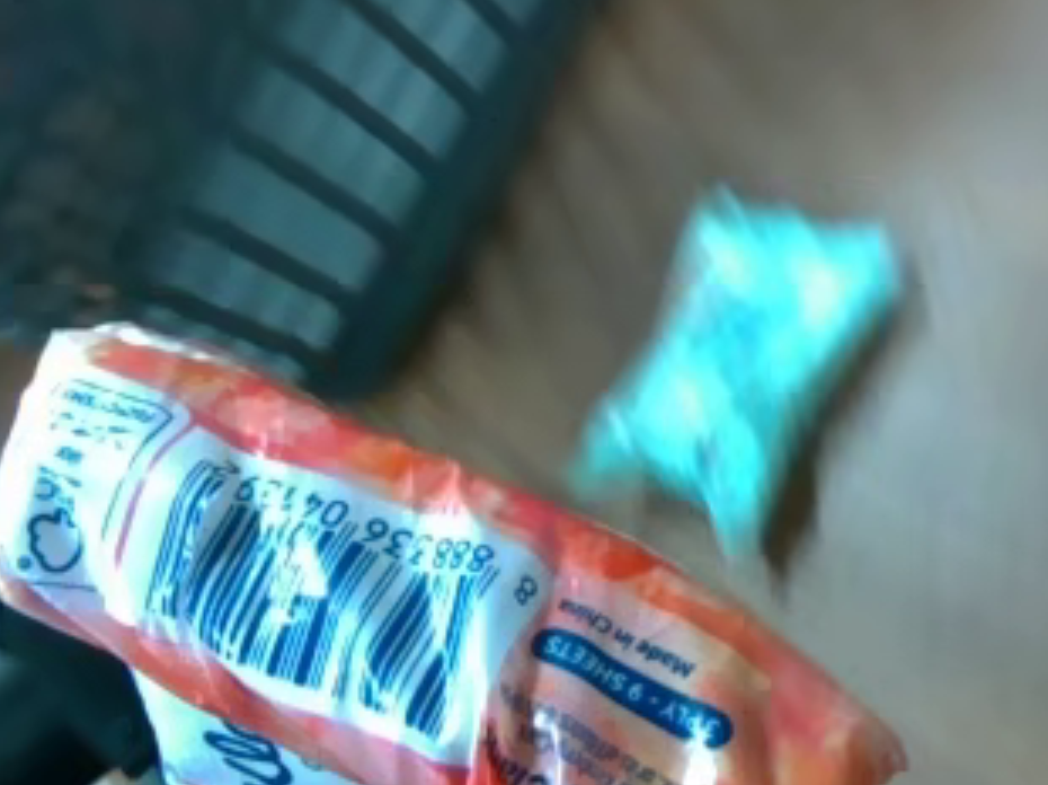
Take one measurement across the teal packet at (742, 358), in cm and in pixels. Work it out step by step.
True span ≈ 10.8 cm
Edges: (675, 492), (813, 221)
Apparent span = sqrt((813 - 675)^2 + (492 - 221)^2) = 304 px
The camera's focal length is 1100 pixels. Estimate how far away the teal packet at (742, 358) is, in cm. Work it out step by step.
Distance = focal length * true span / apparent span = 1100 * 10.8 / 304 = 39.1 cm
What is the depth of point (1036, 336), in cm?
34.2
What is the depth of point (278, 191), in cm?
44.9
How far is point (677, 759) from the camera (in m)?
0.073
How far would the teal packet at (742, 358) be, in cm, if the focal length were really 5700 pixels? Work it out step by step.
Distance = focal length * true span / apparent span = 5700 * 10.8 / 304 = 202.5 cm
